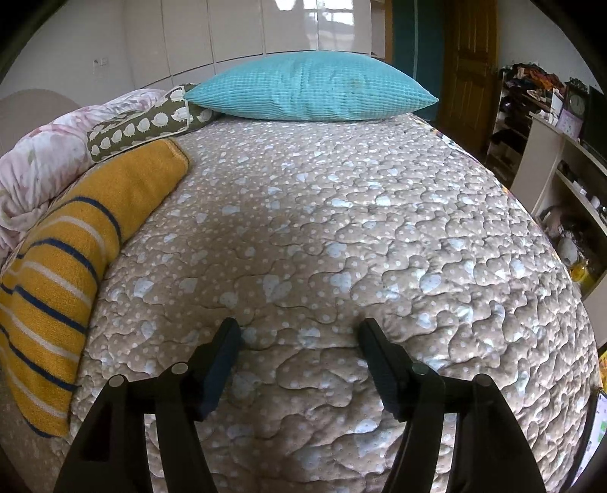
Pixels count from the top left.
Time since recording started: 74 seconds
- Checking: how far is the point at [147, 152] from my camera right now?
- Approximately 18.8 cm
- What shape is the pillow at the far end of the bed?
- Roughly rectangular, with pointed corners
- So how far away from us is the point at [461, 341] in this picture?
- Approximately 10.1 cm
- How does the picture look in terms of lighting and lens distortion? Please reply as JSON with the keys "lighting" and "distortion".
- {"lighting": "fairly bright indoor light", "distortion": "wide-angle, fisheye-like curving"}
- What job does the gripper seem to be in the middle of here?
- Possibly tidying or making a bed
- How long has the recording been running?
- 74 seconds
